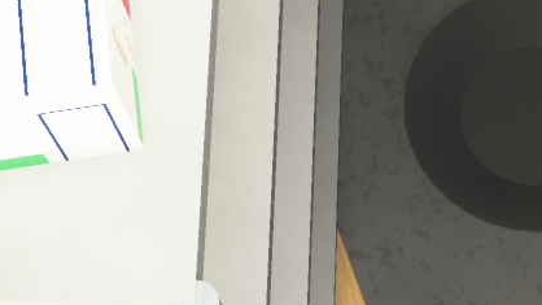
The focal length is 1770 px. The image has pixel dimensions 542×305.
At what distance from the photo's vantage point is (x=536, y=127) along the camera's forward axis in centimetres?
128.2

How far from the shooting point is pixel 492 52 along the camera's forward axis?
1.303 m

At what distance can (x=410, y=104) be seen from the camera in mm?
1278

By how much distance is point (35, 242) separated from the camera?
1.952ft

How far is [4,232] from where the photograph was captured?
0.597m

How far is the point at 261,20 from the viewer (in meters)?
0.849

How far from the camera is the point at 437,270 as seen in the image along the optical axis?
1.259 meters

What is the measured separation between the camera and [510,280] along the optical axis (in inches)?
49.26
